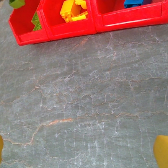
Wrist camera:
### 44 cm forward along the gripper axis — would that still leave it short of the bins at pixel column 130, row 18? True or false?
False.

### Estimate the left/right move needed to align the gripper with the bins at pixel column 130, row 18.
8.3 cm right.

